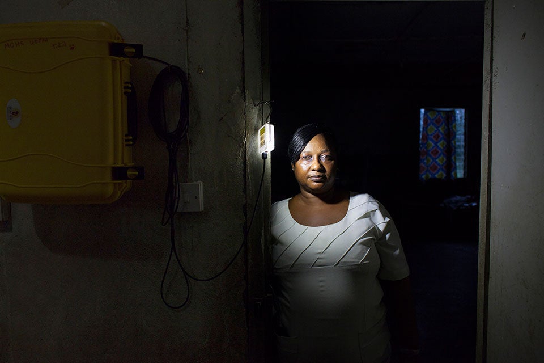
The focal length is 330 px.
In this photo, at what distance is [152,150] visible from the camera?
1395mm

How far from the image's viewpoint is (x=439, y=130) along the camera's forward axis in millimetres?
7113

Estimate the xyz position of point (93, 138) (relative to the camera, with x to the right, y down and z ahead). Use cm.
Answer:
(-63, -15, 116)

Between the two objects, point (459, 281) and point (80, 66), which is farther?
point (459, 281)

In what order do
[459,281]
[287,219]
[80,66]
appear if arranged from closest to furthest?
[80,66]
[287,219]
[459,281]

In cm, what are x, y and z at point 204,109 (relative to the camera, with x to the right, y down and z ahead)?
(-29, -30, 139)

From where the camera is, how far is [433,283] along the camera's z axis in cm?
435

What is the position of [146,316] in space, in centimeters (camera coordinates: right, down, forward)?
(-55, 59, 143)

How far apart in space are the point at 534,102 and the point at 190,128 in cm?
134

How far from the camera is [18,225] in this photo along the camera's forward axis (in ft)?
4.74

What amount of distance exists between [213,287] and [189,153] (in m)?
0.59

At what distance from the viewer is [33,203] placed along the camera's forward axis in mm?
1417

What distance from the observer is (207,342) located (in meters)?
1.44

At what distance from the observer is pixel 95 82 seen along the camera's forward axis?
1155mm

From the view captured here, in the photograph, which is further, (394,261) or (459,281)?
(459,281)

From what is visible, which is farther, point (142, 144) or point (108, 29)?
point (142, 144)

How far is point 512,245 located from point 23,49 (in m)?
1.99

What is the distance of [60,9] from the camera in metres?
1.38

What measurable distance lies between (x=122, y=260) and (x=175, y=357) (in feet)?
1.59

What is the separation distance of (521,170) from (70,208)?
6.08 ft

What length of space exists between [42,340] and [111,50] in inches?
50.4

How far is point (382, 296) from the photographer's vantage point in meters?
1.60

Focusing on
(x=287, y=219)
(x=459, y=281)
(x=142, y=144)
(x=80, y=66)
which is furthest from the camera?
(x=459, y=281)
